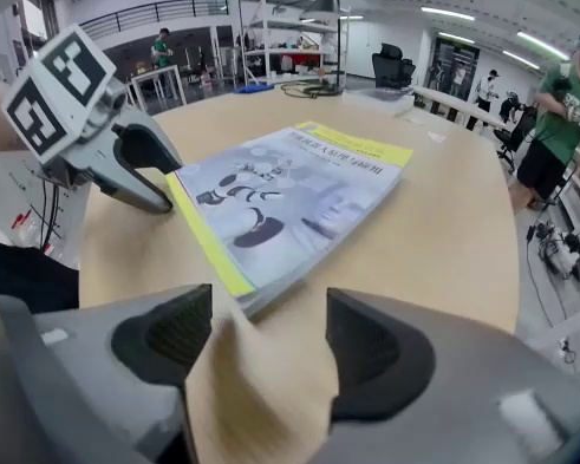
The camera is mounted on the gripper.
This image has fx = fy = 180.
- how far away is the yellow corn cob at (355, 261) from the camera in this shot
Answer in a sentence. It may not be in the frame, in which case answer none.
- none
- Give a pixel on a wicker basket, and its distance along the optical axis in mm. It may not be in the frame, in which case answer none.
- none
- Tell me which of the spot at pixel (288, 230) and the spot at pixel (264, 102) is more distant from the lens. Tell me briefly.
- Farther: the spot at pixel (264, 102)
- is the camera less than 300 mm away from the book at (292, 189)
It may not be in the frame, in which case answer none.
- Yes.
